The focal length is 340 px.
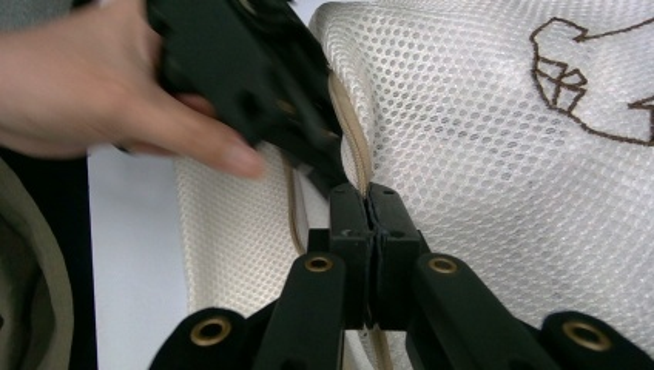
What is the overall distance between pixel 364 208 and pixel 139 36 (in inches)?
5.12

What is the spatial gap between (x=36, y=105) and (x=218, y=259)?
118 mm

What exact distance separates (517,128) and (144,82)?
0.163 meters

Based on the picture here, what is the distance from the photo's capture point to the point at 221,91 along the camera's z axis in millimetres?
127

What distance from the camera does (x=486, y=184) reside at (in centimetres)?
13.9

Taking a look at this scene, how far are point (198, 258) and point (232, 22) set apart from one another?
14.3 centimetres

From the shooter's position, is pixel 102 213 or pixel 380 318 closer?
pixel 380 318

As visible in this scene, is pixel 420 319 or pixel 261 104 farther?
pixel 261 104

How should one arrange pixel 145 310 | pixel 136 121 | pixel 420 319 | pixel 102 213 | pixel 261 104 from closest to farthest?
1. pixel 420 319
2. pixel 261 104
3. pixel 136 121
4. pixel 145 310
5. pixel 102 213

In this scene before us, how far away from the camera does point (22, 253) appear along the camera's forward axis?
0.978 feet

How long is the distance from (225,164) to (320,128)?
0.149 feet

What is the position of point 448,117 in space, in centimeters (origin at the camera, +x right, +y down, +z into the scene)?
(5.4, -3.0, 14.9)

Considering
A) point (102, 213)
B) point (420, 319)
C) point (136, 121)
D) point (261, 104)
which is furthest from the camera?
point (102, 213)

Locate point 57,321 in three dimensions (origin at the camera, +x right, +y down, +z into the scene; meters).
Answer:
(-0.232, 0.118, 0.287)

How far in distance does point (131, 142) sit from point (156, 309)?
0.340ft

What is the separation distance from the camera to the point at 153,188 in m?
0.233

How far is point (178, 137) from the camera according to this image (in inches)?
5.75

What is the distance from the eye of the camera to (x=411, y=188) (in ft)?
0.465

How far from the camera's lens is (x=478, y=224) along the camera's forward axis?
0.141 metres

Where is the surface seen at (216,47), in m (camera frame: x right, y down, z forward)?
(-0.041, -0.052, 0.126)

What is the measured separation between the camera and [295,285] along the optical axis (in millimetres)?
63

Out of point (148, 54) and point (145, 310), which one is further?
point (145, 310)

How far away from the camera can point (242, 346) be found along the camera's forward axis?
0.053 meters
